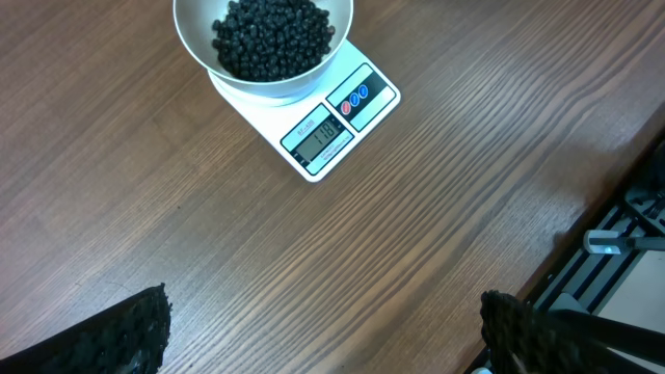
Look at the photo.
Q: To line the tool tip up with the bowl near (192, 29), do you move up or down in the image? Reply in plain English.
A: Judging by the wrist camera, the tool tip reaches alignment with the bowl by moving up.
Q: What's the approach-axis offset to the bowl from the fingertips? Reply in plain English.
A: Along the gripper's pointing direction, the bowl lies ahead of the fingertips by 28.9 cm.
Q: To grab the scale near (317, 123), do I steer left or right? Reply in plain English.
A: To reach the scale, the hand has to go left.
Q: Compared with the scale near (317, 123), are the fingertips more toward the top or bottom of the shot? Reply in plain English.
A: The fingertips are nearer the bottom of the shot than the scale near (317, 123).
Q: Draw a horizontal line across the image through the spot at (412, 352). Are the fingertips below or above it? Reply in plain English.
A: In the image, the fingertips are above the spot at (412, 352).
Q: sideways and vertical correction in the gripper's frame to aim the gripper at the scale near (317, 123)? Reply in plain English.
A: To center the scale near (317, 123) on the tool axis, the gripper moves 1.8 cm left and 2.9 cm down.
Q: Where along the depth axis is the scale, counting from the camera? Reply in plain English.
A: The scale is at a depth of 37.8 cm.
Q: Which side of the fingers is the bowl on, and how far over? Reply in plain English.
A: The arm's lateral step to align the jaws with the bowl is 13.7 cm left.
